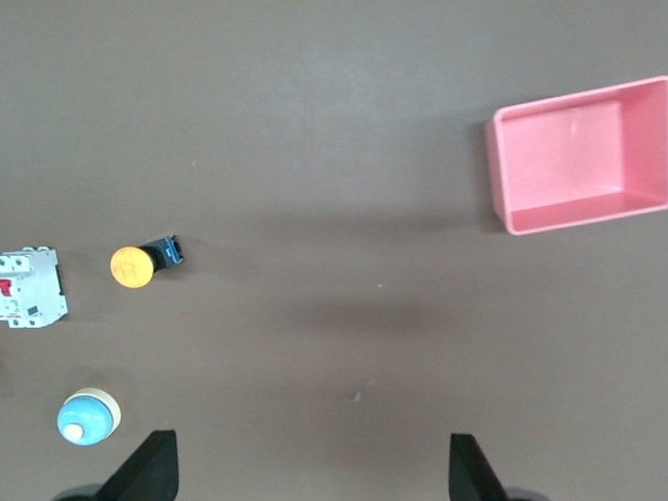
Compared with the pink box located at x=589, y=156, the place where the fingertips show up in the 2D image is lower.
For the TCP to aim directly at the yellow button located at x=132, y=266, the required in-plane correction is 0.18 metres left and 0.04 metres up.
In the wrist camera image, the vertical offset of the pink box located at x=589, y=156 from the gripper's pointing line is 0.14 metres up.
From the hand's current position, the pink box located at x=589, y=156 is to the right.
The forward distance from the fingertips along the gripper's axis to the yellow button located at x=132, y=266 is 0.26 metres.
